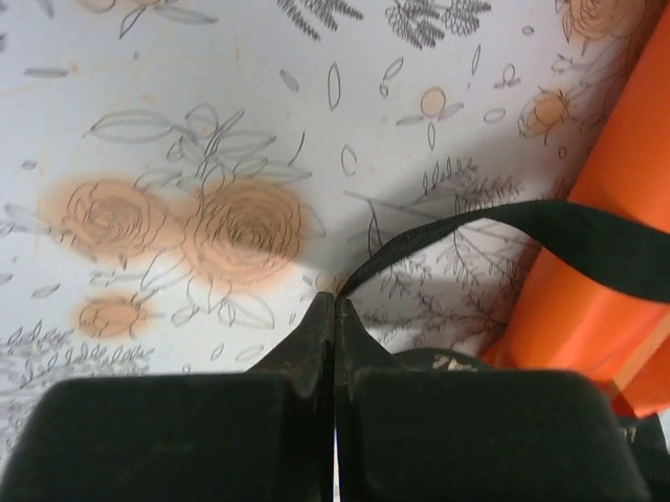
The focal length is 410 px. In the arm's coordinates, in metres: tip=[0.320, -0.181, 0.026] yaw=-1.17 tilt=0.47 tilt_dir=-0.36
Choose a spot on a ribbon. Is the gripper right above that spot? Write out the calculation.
Ribbon: pixel (544, 222)
Where the gripper would land: (320, 279)
Gap right in the picture ≈ 0.080 m
Gap up in the picture ≈ 0.024 m
Picture right, in the arm's axes = (cos(yaw), sin(yaw)) = (cos(-1.17), sin(-1.17)) = (0.390, -0.921)
Picture up, in the arm's axes = (-sin(yaw), cos(yaw)) = (0.921, 0.390)
Move = gap right * picture right + gap up * picture up = 0.080 * (0.390, -0.921) + 0.024 * (0.921, 0.390) = (0.053, -0.064) m
Goal = tip + move = (0.320, -0.181) + (0.053, -0.064) = (0.373, -0.245) m
Length of the move = sqrt(0.053^2 + (-0.064)^2) = 0.083 m
Lined up (within 0.02 m)? 0.083 >= 0.02, so no
